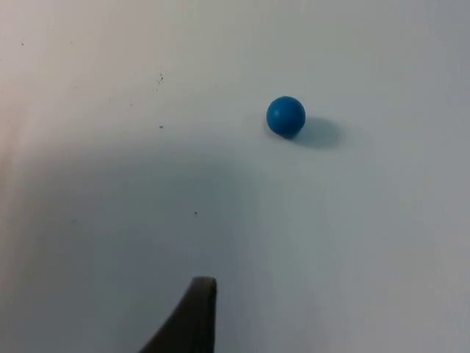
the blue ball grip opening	4.1 centimeters
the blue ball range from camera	46.0 centimeters
